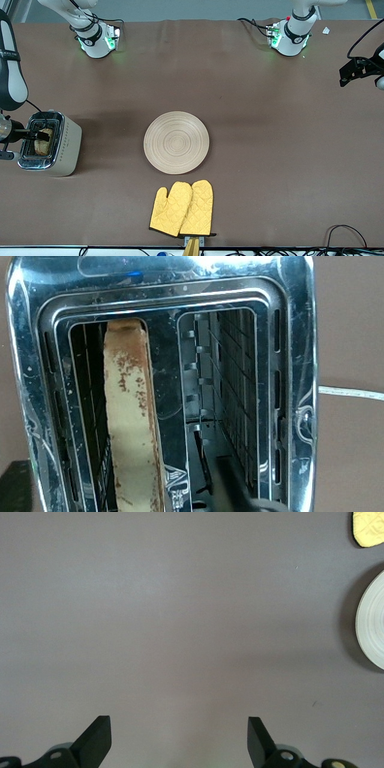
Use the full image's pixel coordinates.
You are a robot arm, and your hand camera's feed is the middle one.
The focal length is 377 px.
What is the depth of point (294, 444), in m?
0.199
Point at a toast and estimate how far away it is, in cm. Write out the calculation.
Position in the image: (130, 430)
Edge pixels: (110, 436), (157, 431)
Apparent span = √((157 - 110)² + (436 - 431)²) = 47 px
Real span ≈ 2.2 cm
Distance from the camera = focal length × real span / apparent span = 377 × 2.2 / 47 = 17.6 cm
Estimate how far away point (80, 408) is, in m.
0.192
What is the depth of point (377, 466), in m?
0.401
